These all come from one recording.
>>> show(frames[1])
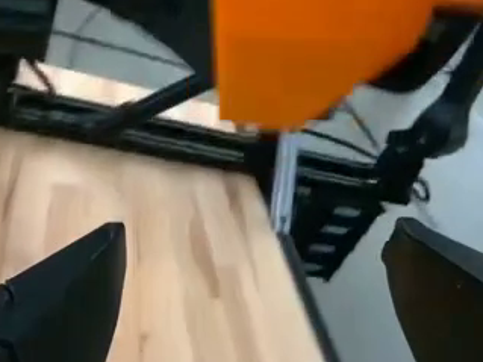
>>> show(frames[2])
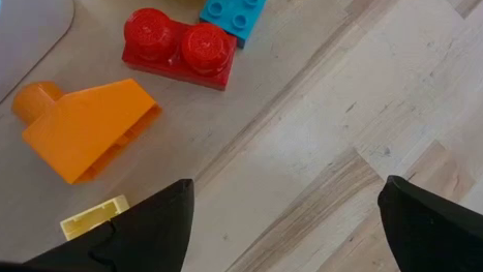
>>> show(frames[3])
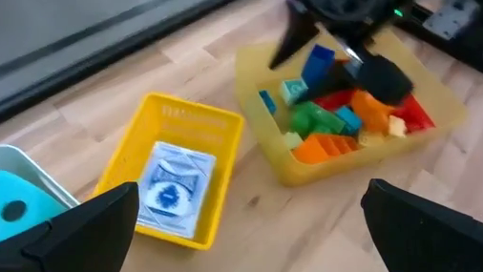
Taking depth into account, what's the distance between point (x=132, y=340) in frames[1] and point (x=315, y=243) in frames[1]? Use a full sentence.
The straight-line distance between point (x=132, y=340) in frames[1] and point (x=315, y=243) in frames[1] is 43.7 centimeters.

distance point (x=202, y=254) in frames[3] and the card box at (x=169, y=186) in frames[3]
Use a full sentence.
As the crow flies, point (x=202, y=254) in frames[3] to the card box at (x=169, y=186) in frames[3] is 7.7 centimeters.

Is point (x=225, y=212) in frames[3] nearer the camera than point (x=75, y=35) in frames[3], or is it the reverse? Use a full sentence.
When point (x=225, y=212) in frames[3] and point (x=75, y=35) in frames[3] are compared by distance to the camera, the closer is point (x=225, y=212) in frames[3].

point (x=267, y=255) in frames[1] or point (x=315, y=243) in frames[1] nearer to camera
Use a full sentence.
When point (x=267, y=255) in frames[1] and point (x=315, y=243) in frames[1] are compared by distance to the camera, the closer is point (x=267, y=255) in frames[1].

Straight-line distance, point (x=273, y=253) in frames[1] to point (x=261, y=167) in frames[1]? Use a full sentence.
The segment joining point (x=273, y=253) in frames[1] and point (x=261, y=167) in frames[1] has a length of 15.2 centimeters.

